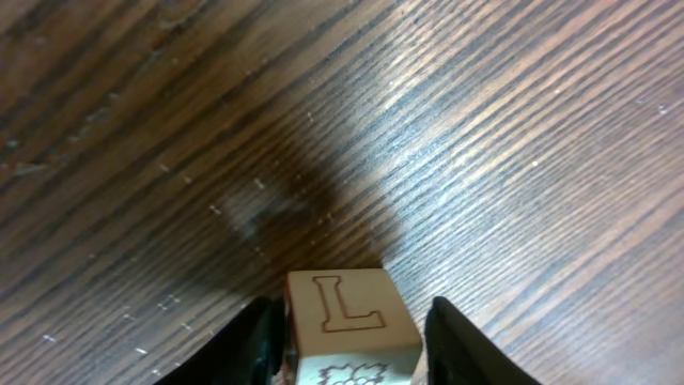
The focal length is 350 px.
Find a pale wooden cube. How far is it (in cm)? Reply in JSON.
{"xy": [355, 338], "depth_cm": 8.0}
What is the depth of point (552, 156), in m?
0.10
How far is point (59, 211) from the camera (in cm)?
7.8
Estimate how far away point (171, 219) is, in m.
0.09
